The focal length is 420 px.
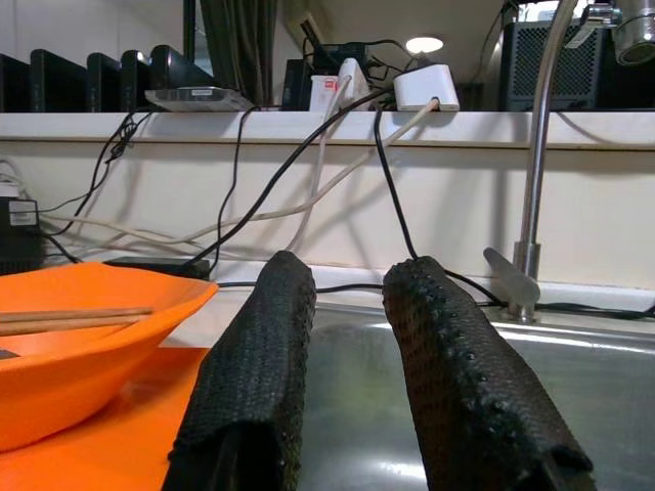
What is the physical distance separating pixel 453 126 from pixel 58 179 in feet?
2.00

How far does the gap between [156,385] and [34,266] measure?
0.51 meters

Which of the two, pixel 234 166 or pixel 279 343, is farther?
pixel 234 166

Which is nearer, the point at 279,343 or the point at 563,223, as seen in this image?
the point at 279,343

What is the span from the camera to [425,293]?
0.264ft

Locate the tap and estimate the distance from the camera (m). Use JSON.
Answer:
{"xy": [532, 153], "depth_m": 0.443}

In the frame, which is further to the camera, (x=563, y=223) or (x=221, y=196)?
(x=221, y=196)

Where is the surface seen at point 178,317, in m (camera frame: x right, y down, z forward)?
(-0.071, 0.037, 0.195)

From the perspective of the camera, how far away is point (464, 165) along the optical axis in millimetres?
519

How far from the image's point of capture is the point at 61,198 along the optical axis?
65.4cm

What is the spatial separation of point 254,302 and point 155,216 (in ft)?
1.94

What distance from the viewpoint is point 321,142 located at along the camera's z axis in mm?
501

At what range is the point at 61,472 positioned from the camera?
17.1 centimetres

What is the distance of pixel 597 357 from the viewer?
41.0 cm

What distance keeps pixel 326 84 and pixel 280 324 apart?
568 mm

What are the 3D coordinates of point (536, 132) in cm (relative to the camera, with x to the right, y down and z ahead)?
(22.5, -11.7, 43.7)

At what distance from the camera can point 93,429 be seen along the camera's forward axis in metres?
0.20

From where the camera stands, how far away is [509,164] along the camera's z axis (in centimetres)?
50.8
